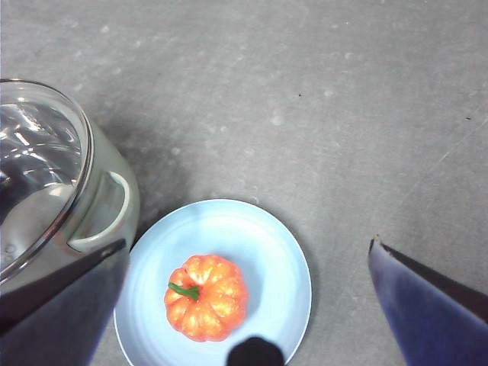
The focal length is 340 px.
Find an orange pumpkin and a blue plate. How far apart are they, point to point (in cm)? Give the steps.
Orange pumpkin: at (206, 297), depth ~ 31.2 cm
Blue plate: at (234, 230), depth ~ 39.8 cm
Difference across the image ~ 5.3 cm
Depth difference = 39.8 - 31.2 = 8.6 cm
Straight-line distance = sqrt(difference across the image**2 + depth difference**2) = sqrt(5.3**2 + 8.6**2) = 10.1 cm
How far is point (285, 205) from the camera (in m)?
0.414
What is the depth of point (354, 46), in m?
0.534
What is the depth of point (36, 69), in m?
0.562
